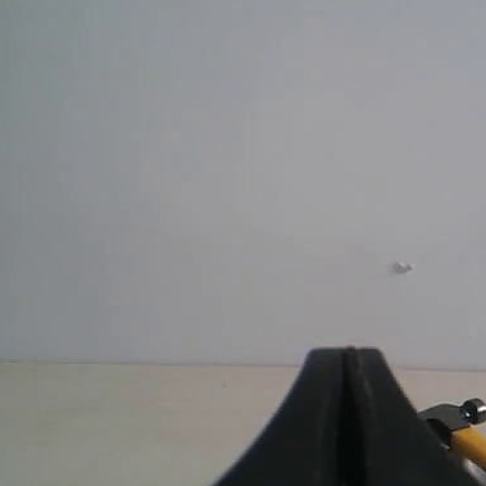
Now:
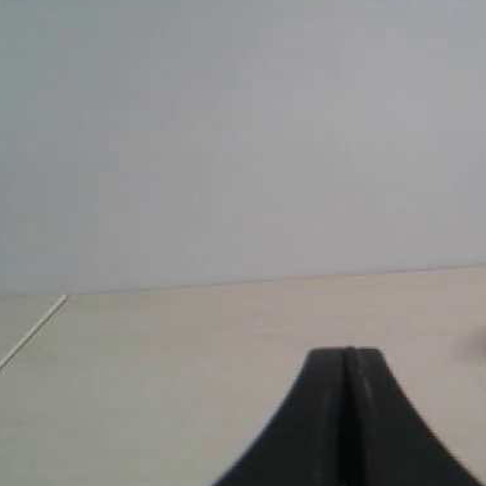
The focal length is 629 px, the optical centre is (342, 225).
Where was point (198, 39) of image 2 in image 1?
[110, 115]
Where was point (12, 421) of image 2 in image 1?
out of view
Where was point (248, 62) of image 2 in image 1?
[157, 144]
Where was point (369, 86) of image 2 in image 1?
[275, 184]
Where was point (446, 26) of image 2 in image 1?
[352, 141]
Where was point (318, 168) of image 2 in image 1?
[214, 255]
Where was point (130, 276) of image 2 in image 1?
out of view
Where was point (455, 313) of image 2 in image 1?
hidden
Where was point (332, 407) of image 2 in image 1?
on the gripper
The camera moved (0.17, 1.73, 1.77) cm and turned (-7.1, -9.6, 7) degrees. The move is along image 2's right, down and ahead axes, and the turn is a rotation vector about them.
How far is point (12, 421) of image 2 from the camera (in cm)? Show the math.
In image 1: out of view, so can't triangulate
Depth ≈ 52.4 cm
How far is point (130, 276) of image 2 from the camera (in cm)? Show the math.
In image 1: out of view, so can't triangulate
Depth ≈ 73.1 cm
